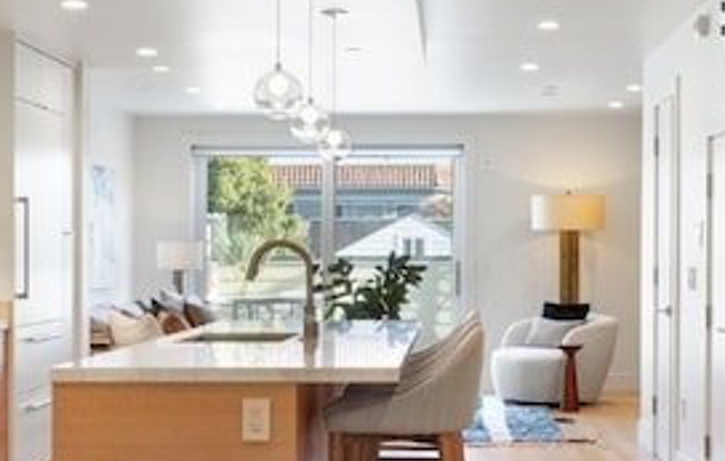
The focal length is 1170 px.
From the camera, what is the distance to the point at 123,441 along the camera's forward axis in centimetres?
328

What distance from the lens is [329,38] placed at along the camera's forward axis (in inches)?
256

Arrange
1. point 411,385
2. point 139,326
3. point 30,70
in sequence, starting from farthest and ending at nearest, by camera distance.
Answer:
point 139,326 → point 30,70 → point 411,385

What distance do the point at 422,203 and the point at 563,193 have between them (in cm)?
130

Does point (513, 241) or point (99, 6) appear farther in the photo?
point (513, 241)

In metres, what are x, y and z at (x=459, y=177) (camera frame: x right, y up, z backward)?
(0.90, 0.49, -10.72)

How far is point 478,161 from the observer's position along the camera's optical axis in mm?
10605

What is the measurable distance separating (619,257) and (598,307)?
0.50 meters

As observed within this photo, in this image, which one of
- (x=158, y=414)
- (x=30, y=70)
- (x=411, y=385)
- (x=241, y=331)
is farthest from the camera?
(x=30, y=70)

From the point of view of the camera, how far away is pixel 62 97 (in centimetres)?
703

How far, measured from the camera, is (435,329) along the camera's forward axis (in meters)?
10.8

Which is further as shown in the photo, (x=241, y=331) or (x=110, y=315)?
(x=110, y=315)

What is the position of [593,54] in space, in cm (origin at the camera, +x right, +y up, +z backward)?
(143, 108, -718)

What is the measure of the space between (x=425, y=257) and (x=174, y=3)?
5.62 m

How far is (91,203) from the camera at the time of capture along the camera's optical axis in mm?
9602

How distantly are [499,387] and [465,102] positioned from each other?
2.39 meters

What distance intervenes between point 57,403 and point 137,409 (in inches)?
8.9

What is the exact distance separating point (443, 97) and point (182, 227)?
2974mm

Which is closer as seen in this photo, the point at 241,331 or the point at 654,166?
the point at 241,331

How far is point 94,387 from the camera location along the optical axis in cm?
331

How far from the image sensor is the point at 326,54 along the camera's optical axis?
7095 millimetres

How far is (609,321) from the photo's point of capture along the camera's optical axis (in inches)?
375

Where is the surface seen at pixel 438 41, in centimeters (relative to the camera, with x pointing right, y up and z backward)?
(45, 110, -683)
